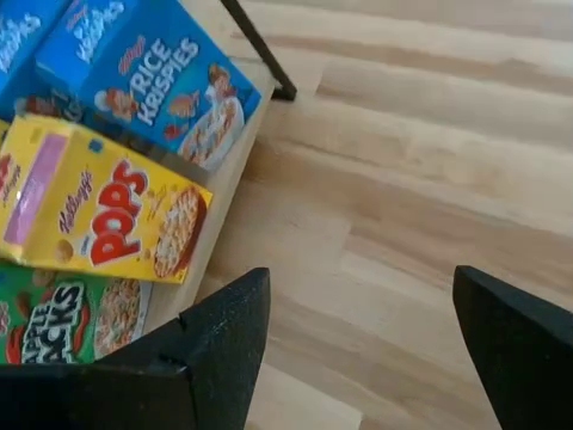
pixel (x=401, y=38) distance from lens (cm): 32.6
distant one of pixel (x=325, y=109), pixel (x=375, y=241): pixel (x=325, y=109)
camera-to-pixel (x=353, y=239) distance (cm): 30.2
